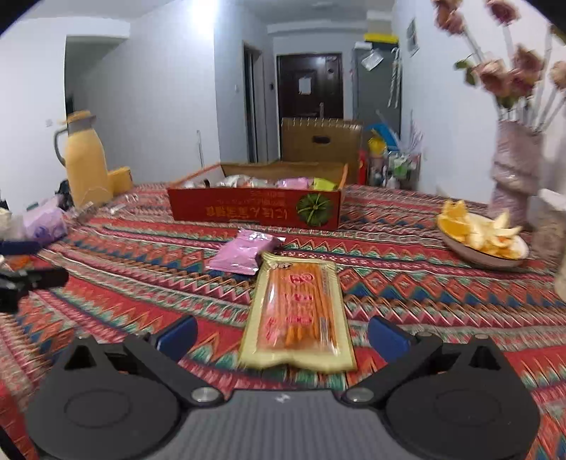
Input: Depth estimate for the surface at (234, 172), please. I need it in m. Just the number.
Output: 0.654
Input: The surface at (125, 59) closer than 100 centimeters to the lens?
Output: no
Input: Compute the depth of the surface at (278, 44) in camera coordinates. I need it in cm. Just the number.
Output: 367.1
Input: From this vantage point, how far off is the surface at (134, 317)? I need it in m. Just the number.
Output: 0.258
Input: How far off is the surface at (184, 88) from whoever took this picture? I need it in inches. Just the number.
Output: 95.7
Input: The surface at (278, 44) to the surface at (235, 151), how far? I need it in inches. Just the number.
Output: 103.6
